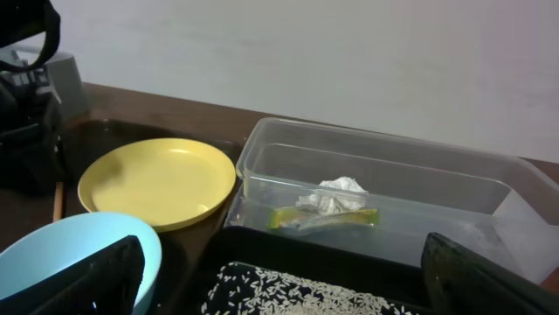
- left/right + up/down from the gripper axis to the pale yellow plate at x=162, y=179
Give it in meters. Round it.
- The gripper should go 0.16 meters to the left and 0.11 meters down.
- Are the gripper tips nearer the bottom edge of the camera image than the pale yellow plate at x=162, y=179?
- Yes.
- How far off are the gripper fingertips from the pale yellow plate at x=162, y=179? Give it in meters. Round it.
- I estimate 0.32 meters.
